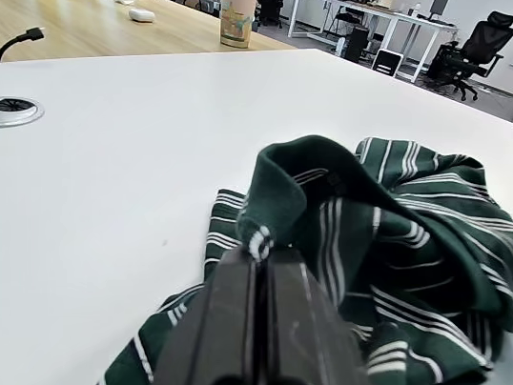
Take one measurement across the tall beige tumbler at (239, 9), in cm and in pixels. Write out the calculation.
Physical size ≈ 6.4 cm
Edges: (221, 9), (254, 9)
Size in the image = 254 - 221 = 33 px
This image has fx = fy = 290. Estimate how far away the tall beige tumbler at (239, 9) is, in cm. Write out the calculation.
Depth = focal length × physical size / size in the image = 290 × 6.4 / 33 = 56.2 cm
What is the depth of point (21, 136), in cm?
21.9
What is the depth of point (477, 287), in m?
0.130
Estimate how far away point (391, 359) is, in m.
0.120
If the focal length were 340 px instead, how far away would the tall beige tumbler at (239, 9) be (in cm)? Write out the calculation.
Depth = focal length × physical size / size in the image = 340 × 6.4 / 33 = 65.9 cm
